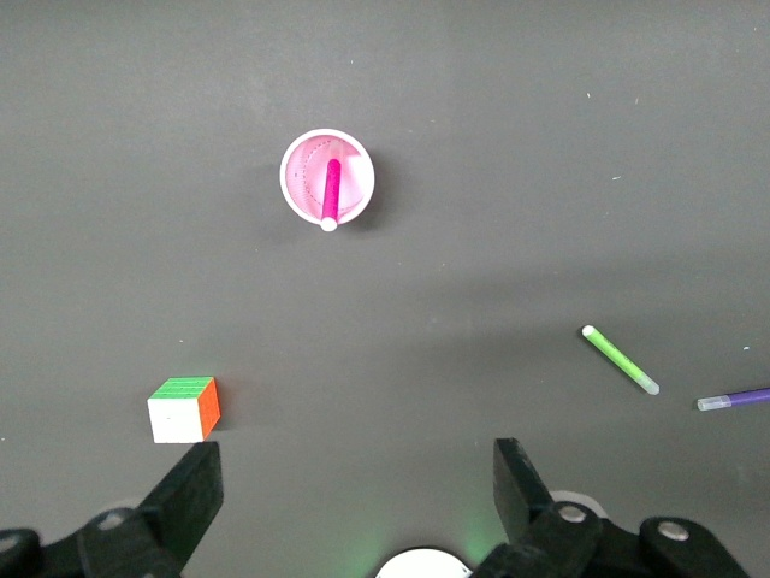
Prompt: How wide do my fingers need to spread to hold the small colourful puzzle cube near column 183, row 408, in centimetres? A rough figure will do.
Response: roughly 8 cm

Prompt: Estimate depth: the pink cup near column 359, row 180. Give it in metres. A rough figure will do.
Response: roughly 0.53 m

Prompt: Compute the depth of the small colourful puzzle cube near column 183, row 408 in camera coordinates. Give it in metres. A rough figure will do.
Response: roughly 0.55 m

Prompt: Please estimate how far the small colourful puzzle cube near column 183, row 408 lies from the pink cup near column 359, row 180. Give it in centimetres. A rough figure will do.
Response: roughly 34 cm

